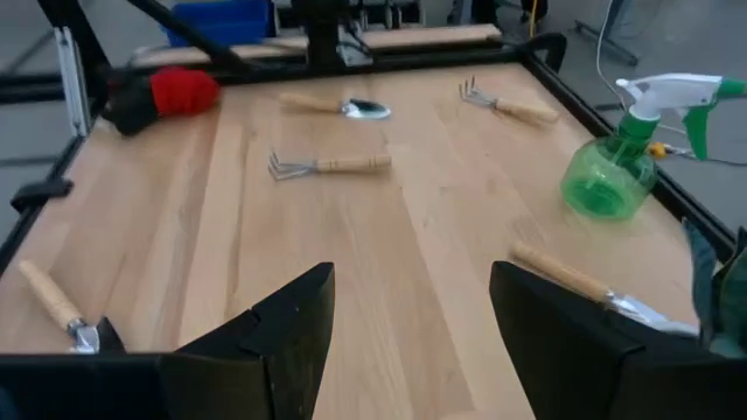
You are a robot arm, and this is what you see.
How far away is the wooden-handled trowel at (97,338) from the hand's fingertips (cm)? Tell me briefly. 33.8 centimeters away.
How far off is the wooden tool handle at (63,310) from whoever took this picture (cm)? Tell me briefly. Depth: 32.9 centimeters.
lateral offset of the wooden tool handle at (63,310) from the gripper fingers (cm)? Tell me briefly. Something like 28.5 centimeters to the left.
